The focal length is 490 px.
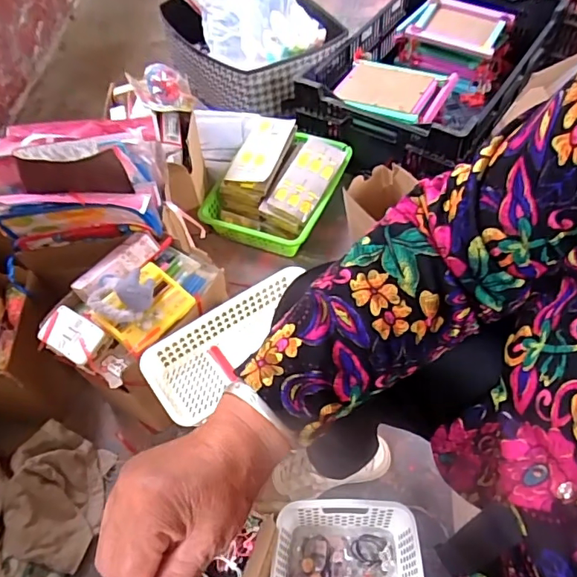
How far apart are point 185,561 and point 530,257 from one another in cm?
26.2

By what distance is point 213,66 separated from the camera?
1240 mm

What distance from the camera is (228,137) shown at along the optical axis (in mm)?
1276

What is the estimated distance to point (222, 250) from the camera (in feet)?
3.55

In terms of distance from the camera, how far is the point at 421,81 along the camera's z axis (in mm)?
1117

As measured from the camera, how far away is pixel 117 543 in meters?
0.25

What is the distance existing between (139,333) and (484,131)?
2.760 feet

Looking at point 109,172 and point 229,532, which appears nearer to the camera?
point 229,532

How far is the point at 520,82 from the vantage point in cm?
116.0

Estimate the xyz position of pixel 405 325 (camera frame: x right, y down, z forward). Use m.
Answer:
(0.079, 0.026, 0.323)

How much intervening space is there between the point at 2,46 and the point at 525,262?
1.64 metres

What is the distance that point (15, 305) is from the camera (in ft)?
2.74

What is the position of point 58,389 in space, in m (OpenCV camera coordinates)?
(-0.402, 0.183, 0.873)

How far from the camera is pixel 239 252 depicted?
1089mm

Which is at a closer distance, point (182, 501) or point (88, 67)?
point (182, 501)

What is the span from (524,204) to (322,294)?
134 mm

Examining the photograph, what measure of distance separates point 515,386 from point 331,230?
0.83 meters

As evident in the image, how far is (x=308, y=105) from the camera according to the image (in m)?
1.15

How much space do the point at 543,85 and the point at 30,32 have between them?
4.794 ft

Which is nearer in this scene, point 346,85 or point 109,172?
point 109,172

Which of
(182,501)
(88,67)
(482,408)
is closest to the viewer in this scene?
(182,501)

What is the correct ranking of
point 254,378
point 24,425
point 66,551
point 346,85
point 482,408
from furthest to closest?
point 346,85, point 24,425, point 66,551, point 482,408, point 254,378

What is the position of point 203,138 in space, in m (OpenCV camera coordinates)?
(-0.202, -0.353, 1.268)
